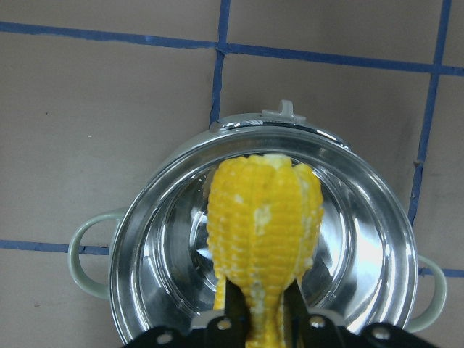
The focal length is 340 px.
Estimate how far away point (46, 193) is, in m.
0.378
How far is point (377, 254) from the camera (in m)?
0.286
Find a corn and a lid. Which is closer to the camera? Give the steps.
Corn: pixel (264, 202), depth ≈ 14.6 cm
Lid: pixel (361, 277), depth ≈ 30.5 cm
Comparison: 14.6 < 30.5
Closer to the camera: corn
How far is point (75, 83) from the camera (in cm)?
36.1
